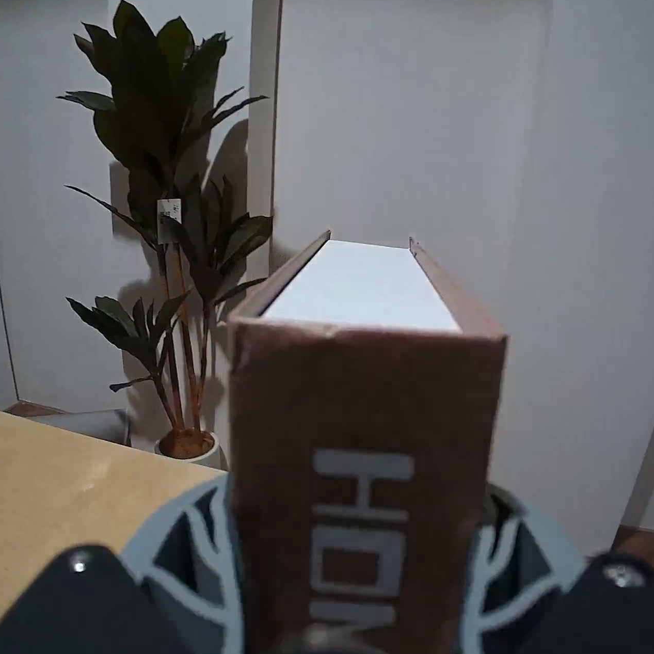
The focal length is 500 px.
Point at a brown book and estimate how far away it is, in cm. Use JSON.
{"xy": [365, 361], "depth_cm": 7.8}
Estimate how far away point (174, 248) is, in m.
1.466
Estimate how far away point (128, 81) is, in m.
1.137
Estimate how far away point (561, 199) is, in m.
1.283
